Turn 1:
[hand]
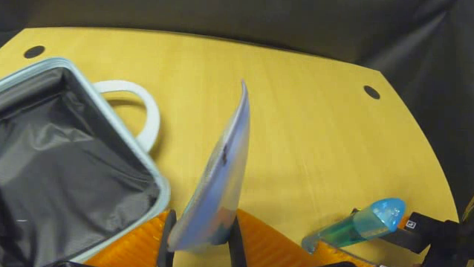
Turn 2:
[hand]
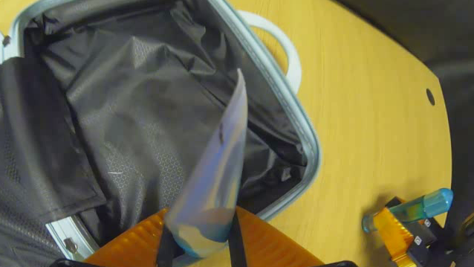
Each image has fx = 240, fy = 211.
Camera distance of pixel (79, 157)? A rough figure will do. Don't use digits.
one hundred fifty-nine millimetres
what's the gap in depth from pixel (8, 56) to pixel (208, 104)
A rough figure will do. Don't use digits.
one hundred thirty-six millimetres
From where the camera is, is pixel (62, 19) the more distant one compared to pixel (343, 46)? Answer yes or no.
no
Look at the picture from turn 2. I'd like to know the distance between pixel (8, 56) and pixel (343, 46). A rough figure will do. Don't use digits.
five hundred five millimetres
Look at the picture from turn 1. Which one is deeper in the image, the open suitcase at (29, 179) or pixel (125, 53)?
pixel (125, 53)
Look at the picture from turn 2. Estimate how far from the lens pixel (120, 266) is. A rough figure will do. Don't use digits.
seventy-one millimetres
